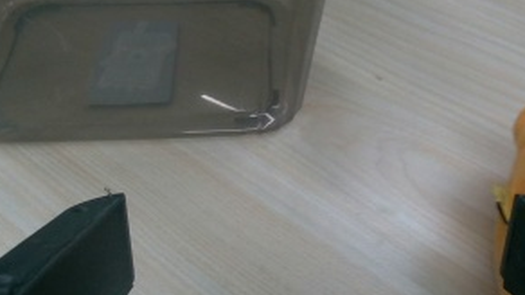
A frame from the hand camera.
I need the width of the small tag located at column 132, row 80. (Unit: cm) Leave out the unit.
4.8

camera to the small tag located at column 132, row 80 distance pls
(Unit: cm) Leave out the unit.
23.8

